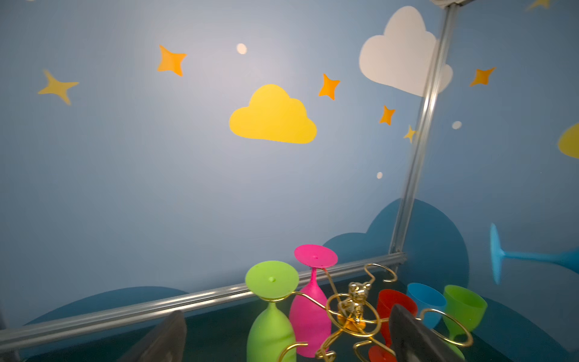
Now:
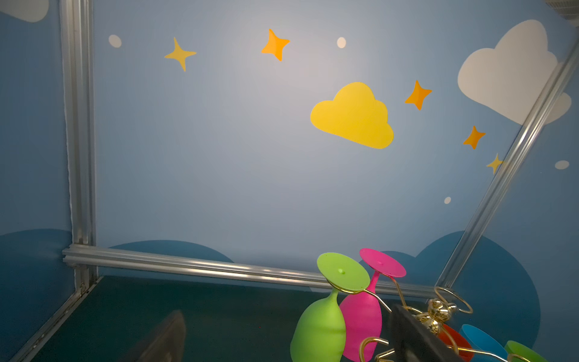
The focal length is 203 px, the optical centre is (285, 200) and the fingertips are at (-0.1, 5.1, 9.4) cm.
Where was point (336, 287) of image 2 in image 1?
[265, 299]
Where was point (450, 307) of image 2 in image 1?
[365, 286]
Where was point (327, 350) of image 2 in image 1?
[276, 360]
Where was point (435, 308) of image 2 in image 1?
[353, 292]
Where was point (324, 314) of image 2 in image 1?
[268, 326]
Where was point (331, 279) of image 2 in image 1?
[258, 293]
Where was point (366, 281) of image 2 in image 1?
[296, 282]
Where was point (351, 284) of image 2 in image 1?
[280, 291]
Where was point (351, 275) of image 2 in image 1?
[282, 280]
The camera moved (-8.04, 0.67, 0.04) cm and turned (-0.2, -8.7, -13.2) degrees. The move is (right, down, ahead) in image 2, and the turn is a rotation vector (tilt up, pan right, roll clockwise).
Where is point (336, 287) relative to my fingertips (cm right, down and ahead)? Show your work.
In image 1: (265, 299)
Lens distortion: small
Without the rotation = (265, 299) rotated by (0.2, 8.7, 13.2) degrees = (274, 293)
Shift in x = 274 - 336 = -62 px
Pixels from centre = 274 - 285 = -11 px
Depth = (focal length · move right - pixels from centre · move ahead) / shift = (203 · (-8.04) - (-11) · 0.04) / (-62) = (-1632.12 - (-0.44)) / (-62) = -1631.68 / (-62) = 26.3 cm
Right of the camera ≈ 6.7 cm
Down from the camera ≈ 10.4 cm
From the fingertips = (right, down, depth) - fingertips = (6.7, 10.4, 26.3) - (-0.1, 5.1, 9.4) = (6.8, 5.3, 16.9) cm
Between the fingers? no
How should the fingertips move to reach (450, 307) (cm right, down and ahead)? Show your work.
In image 1: (365, 286)
Lens distortion: small
Without the rotation = (365, 286) rotated by (0.2, 8.7, 13.2) degrees = (379, 312)
Shift in x = 379 - 450 = -71 px
Pixels from centre = 379 - 285 = 94 px
Depth = (focal length · move right - pixels from centre · move ahead) / shift = (203 · (-8.04) - 94 · 0.04) / (-71) = (-1632.12 - 3.76) / (-71) = -1635.88 / (-71) = 23.0 cm
Right of the camera ≈ 18.8 cm
Down from the camera ≈ 11.2 cm
From the fingertips = (right, down, depth) - fingertips = (18.8, 11.2, 23.0) - (-0.1, 5.1, 9.4) = (18.9, 6.1, 13.6) cm
Between the fingers? no
